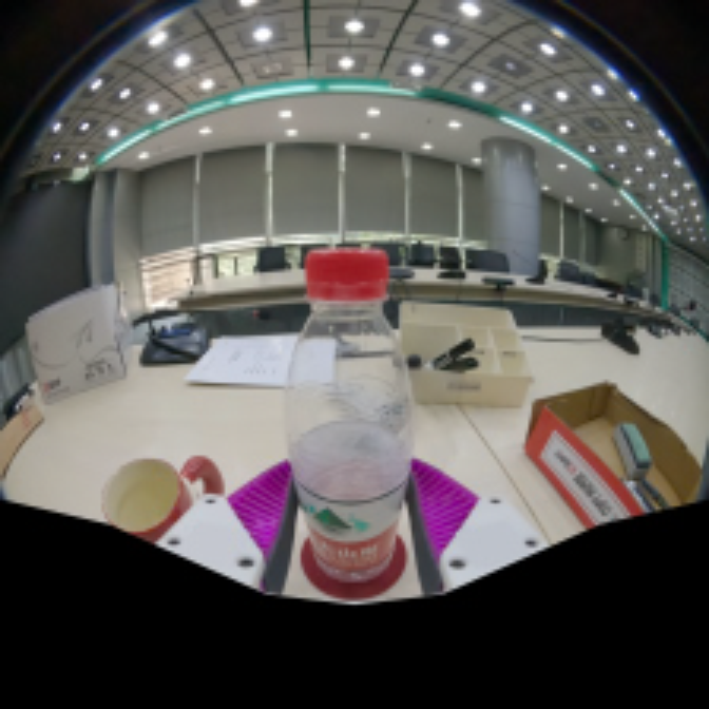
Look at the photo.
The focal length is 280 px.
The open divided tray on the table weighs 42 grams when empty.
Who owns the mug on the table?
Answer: The photo can't tell.
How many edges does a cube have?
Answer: A cube has twelve edges.
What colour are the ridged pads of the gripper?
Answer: The ridged pads are purple.
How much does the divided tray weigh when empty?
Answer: The divided tray weighs 42 grams when empty.
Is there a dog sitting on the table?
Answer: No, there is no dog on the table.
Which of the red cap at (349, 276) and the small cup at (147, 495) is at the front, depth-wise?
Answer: the red cap
